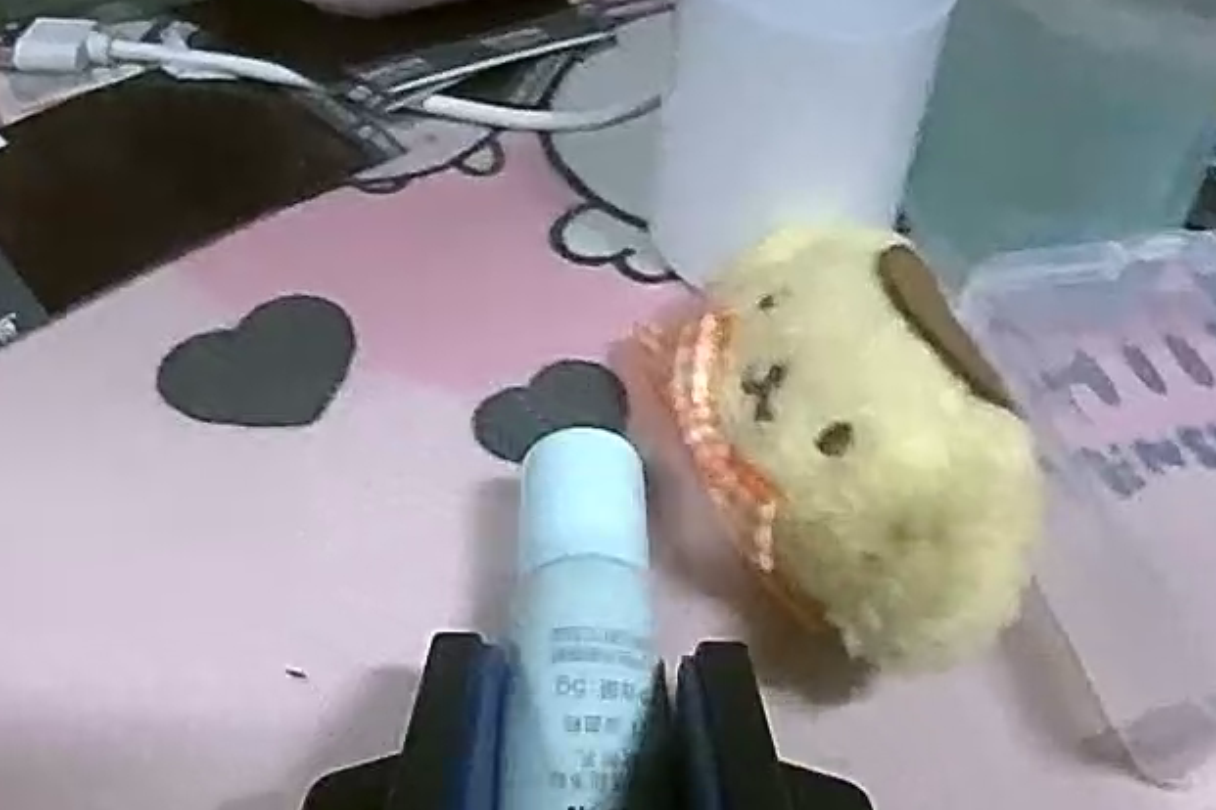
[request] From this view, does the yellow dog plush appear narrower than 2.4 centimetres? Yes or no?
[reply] no
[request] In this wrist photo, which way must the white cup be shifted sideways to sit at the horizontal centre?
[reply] left
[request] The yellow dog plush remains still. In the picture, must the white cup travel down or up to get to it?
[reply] down
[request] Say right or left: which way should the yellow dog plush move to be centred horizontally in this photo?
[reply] left
